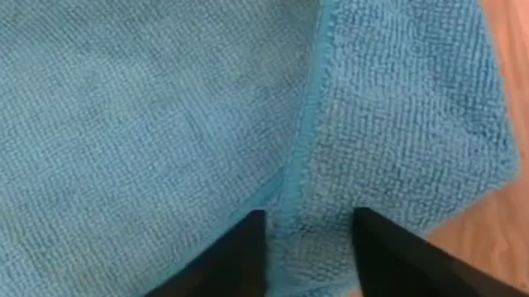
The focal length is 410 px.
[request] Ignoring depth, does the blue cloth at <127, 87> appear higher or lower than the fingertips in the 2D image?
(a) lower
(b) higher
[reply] b
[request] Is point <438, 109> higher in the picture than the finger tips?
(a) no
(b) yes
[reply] b
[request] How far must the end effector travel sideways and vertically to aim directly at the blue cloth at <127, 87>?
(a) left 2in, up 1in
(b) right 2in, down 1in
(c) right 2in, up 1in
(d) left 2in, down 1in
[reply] a
